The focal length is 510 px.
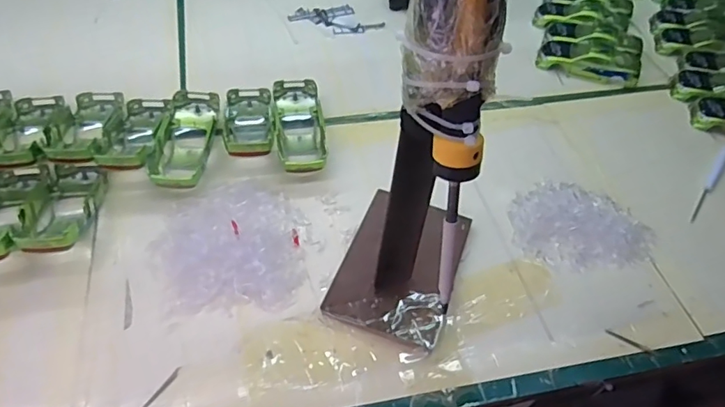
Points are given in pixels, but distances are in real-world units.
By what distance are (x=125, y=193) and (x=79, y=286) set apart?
10.7cm

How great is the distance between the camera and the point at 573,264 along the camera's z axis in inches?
19.44

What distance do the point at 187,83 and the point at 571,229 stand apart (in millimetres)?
466

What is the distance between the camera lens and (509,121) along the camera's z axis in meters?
0.61

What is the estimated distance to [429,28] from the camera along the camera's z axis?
24.9 centimetres

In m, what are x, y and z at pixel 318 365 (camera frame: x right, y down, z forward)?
(-0.036, 0.131, 0.418)

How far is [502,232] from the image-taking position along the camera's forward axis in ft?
1.69

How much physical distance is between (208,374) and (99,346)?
9.5 centimetres

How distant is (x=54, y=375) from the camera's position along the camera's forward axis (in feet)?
1.31

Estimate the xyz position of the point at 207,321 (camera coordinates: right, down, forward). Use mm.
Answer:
(-132, 101, 435)

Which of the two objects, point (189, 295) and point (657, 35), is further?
point (657, 35)

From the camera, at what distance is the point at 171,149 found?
0.55 m

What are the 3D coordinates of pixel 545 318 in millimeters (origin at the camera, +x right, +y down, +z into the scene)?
(161, 101, 460)

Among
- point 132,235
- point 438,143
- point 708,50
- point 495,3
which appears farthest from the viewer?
point 708,50

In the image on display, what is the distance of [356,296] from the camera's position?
44.5 cm

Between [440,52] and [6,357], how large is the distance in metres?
0.41

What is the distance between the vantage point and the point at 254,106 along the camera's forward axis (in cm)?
60.0

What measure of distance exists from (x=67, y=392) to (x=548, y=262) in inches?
16.84

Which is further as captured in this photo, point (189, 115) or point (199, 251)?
point (189, 115)

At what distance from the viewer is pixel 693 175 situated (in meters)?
0.57

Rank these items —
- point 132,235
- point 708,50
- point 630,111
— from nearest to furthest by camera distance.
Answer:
point 132,235, point 630,111, point 708,50

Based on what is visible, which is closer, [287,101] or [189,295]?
[189,295]

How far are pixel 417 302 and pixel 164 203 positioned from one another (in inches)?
10.53
